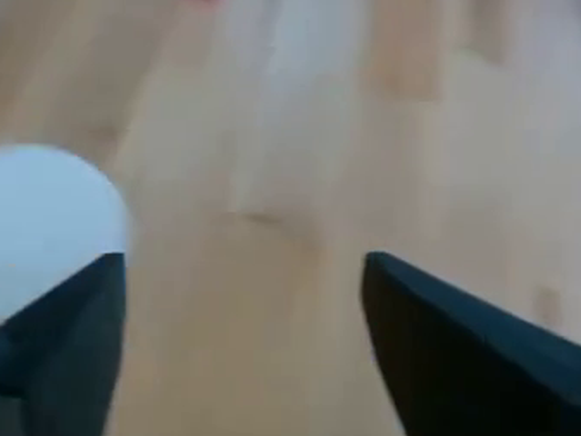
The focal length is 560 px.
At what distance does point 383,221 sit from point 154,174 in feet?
0.307

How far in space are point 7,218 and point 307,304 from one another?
11.7cm

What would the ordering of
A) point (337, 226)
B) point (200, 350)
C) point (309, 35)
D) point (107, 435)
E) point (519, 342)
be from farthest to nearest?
point (309, 35), point (337, 226), point (200, 350), point (107, 435), point (519, 342)

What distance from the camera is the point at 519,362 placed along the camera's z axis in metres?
0.072

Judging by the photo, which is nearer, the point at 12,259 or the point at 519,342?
the point at 519,342

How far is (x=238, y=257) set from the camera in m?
0.205

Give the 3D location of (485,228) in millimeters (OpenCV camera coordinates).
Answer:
(80, 4, 249)

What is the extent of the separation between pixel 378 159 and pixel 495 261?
6.2 centimetres

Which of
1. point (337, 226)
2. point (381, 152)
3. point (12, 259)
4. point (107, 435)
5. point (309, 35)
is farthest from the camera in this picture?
point (309, 35)

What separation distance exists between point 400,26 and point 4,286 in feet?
0.832

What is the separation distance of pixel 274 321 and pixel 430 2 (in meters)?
0.215

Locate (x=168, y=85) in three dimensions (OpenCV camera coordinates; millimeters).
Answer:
(-53, -57, 233)

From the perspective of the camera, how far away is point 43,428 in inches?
2.38

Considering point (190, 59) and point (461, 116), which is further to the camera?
point (461, 116)

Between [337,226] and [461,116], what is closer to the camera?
[337,226]

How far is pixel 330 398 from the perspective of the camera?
0.625ft

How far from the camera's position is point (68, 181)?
12.2cm

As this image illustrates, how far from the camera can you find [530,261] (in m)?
0.248

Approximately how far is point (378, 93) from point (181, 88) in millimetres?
94

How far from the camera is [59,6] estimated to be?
0.774 feet

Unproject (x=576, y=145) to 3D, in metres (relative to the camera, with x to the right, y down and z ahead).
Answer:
(0.138, -0.036, 0.295)

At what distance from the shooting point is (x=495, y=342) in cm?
7.7

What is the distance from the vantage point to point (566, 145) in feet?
0.961
